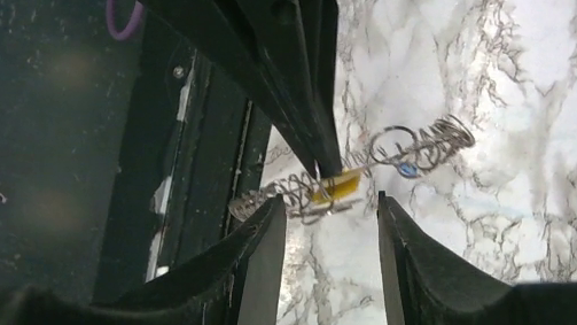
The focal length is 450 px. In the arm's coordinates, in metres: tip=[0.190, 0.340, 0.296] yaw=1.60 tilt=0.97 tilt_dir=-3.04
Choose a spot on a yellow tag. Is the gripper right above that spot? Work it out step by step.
Yellow tag: pixel (344, 184)
Where the gripper would land: (377, 194)
Error right in the image ≈ -0.002 m
Error up in the image ≈ 0.008 m
Image right, in the arm's axes = (cos(yaw), sin(yaw)) = (cos(1.60), sin(1.60)) = (-0.029, 1.000)
Image up, in the arm's axes = (-sin(yaw), cos(yaw)) = (-1.000, -0.029)
Move = error right * image right + error up * image up = -0.002 * (-0.029, 1.000) + 0.008 * (-1.000, -0.029) = (-0.008, -0.002) m
Target = tip + move = (0.190, 0.340) + (-0.008, -0.002) = (0.182, 0.338) m
Distance to move = sqrt((-0.008)^2 + (-0.002)^2) = 0.008 m
Lined up (within 0.02 m)? 0.008 < 0.02, so yes
